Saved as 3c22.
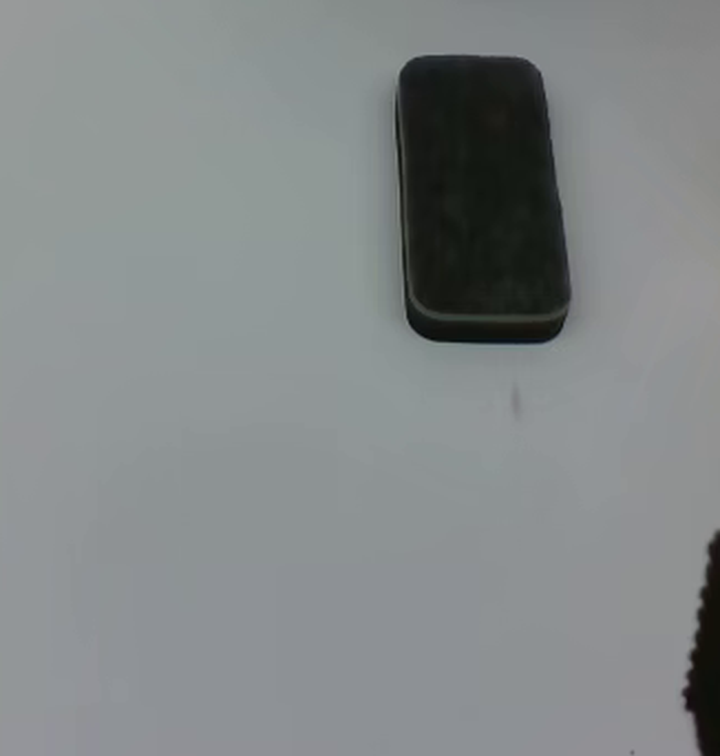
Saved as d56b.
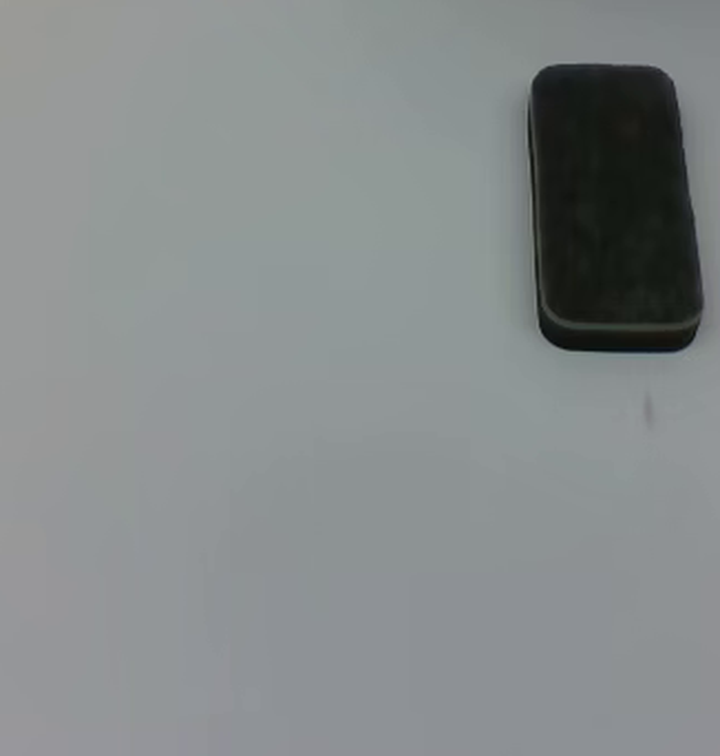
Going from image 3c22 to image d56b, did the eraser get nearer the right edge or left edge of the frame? right edge
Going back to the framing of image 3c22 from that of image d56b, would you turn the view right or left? right
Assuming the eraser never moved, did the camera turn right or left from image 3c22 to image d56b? left
